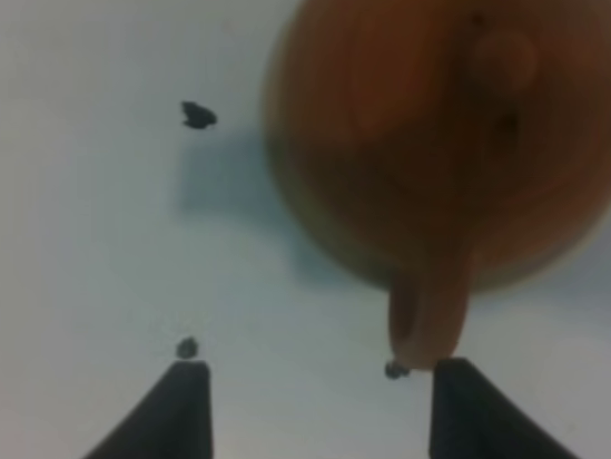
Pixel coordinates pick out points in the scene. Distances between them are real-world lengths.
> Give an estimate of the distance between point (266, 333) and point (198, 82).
About 8.2 centimeters
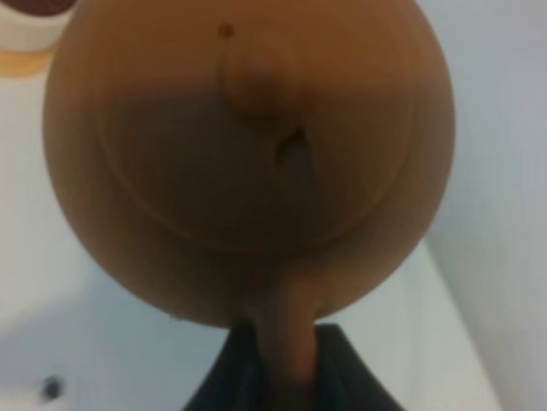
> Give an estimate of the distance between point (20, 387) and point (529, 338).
About 36.1 centimeters
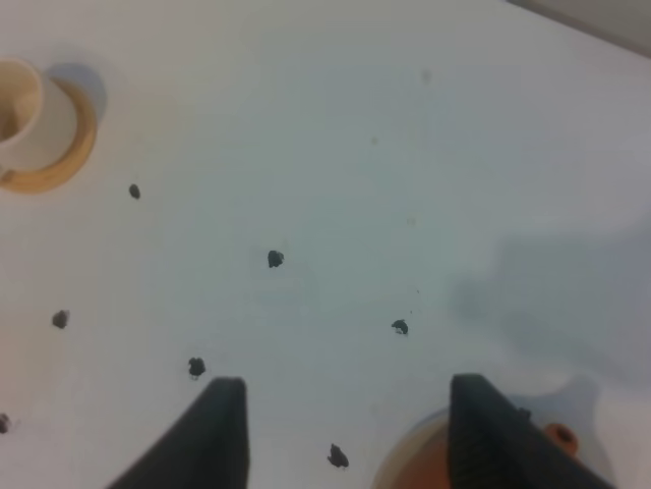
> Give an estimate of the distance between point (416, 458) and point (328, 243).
About 11.6 centimeters
